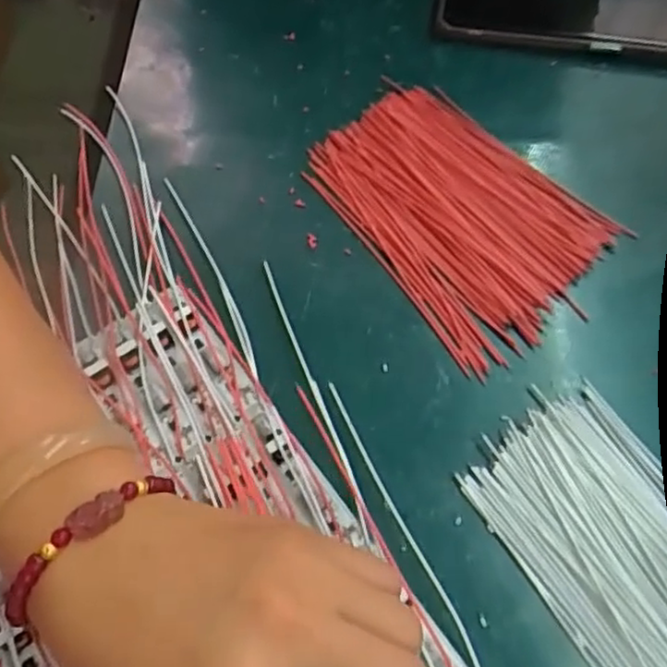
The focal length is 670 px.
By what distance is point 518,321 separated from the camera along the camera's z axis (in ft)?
1.037

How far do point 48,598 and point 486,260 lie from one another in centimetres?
23.5

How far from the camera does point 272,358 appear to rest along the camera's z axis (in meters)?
0.311

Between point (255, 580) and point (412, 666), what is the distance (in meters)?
0.053

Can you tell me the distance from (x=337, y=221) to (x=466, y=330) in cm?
9.0

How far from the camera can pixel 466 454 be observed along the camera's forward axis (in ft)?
0.943

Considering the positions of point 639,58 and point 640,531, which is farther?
point 639,58

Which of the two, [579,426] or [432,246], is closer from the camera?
[579,426]

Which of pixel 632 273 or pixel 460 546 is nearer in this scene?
pixel 460 546

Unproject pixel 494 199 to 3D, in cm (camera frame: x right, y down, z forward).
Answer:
(8.2, -6.9, 34.4)

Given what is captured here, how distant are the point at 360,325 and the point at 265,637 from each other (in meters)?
0.165

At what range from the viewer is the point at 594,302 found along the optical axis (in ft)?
1.057

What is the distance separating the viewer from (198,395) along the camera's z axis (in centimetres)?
29.7

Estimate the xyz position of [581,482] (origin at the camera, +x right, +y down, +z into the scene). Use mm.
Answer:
(102, 61, 277)

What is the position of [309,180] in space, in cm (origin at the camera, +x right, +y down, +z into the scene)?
(-1.3, -8.1, 35.9)

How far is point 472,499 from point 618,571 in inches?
2.37

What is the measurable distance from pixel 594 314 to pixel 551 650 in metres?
0.150

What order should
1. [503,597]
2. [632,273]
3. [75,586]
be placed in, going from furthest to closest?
[632,273]
[503,597]
[75,586]

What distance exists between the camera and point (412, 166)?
354 millimetres

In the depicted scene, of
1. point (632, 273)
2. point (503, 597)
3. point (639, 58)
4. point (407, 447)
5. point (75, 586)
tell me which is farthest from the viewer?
point (639, 58)

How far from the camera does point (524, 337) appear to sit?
12.37 inches

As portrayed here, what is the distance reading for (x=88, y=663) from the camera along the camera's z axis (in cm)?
20.2

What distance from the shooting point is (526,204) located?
1.123 ft
